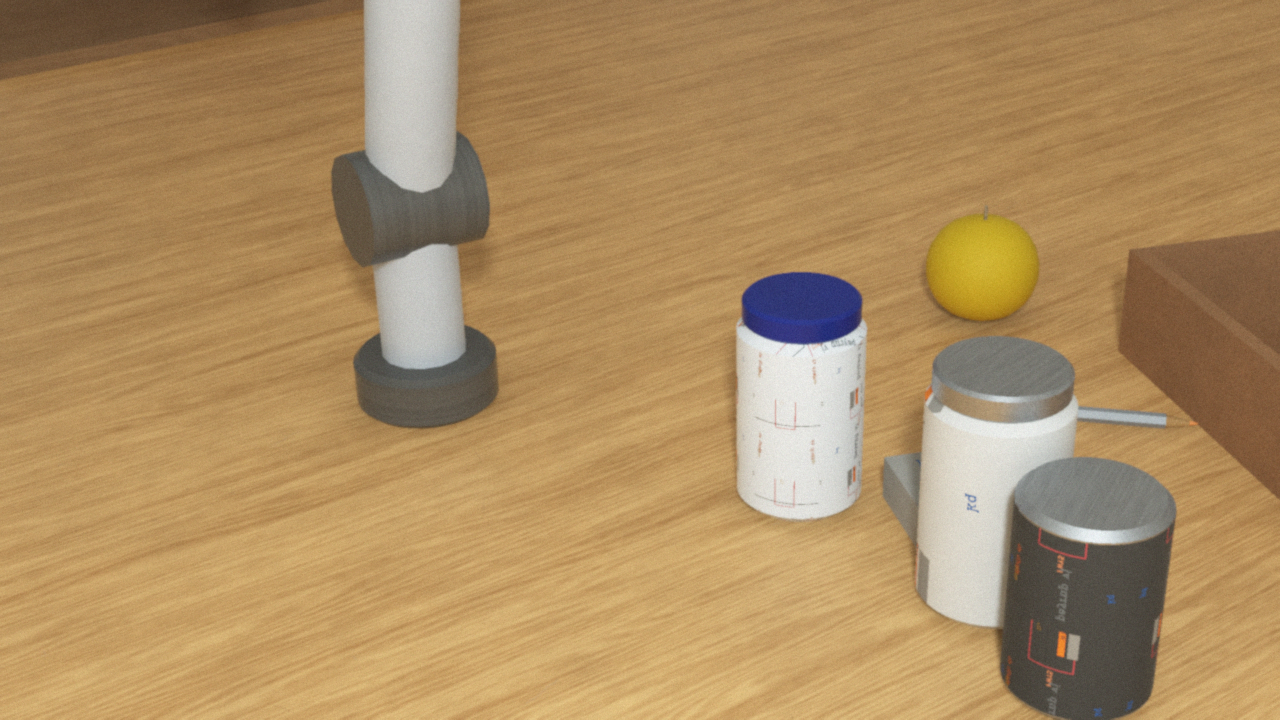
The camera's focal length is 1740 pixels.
Relative to the camera, the can at (1086, 588) sits at a depth of 0.798 m.
Comparing pixel (394, 406) and the jar at (800, 395), the smaller distance from the camera belongs to the jar at (800, 395).
The photo places pixel (589, 45) at a depth of 1.838 m.
Pixel (1264, 333) is at a depth of 1.191 m.
The direct distance between pixel (589, 45) and the can at (1086, 588) works out to 1.158 m.
Of pixel (807, 388) and pixel (1153, 490), the more remote from the camera is pixel (807, 388).
Looking through the camera, pixel (1081, 451) is about 1.065 m away.
Pixel (452, 226) and the jar at (800, 395) sit about 0.254 m from each other.
